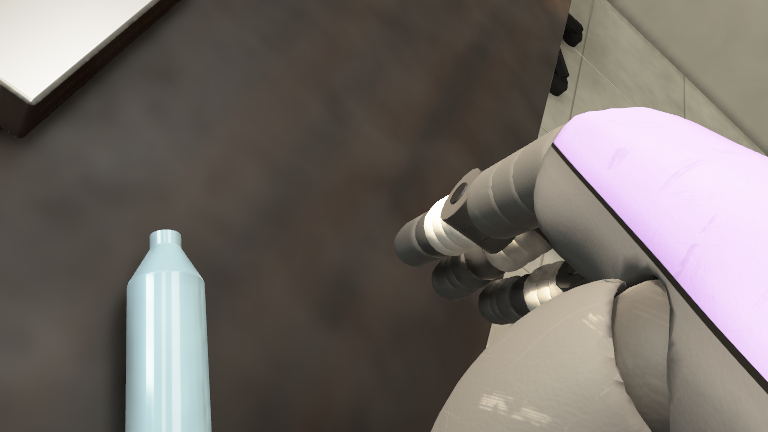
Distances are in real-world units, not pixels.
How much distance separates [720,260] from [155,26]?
10.44 inches

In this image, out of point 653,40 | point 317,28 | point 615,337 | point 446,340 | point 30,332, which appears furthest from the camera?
point 653,40

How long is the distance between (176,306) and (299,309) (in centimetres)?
6.3

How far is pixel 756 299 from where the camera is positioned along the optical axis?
0.215 ft

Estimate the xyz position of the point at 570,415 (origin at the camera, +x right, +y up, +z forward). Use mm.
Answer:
(21, -23, 78)

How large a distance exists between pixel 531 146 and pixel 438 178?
20.5cm

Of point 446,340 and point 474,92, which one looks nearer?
point 446,340

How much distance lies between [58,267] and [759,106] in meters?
3.547

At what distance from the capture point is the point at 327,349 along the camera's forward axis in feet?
0.855

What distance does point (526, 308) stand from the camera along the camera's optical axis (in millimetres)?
197

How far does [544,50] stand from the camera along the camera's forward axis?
0.486 m

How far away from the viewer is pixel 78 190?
0.763 ft

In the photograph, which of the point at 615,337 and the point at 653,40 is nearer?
the point at 615,337

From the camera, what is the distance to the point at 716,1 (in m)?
2.938

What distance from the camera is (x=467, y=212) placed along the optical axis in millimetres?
164

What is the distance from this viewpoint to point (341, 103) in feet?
1.090

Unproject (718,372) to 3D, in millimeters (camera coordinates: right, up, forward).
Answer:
(31, -15, 64)

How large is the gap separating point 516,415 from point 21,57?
20.4 cm

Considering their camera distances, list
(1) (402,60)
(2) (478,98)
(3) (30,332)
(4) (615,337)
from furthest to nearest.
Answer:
(2) (478,98)
(1) (402,60)
(3) (30,332)
(4) (615,337)

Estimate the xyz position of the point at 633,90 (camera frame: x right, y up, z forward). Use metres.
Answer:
(1.013, 0.509, 2.772)

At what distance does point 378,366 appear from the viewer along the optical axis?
27.1 cm

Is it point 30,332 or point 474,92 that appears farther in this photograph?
point 474,92

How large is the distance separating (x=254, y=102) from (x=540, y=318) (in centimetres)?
23.4
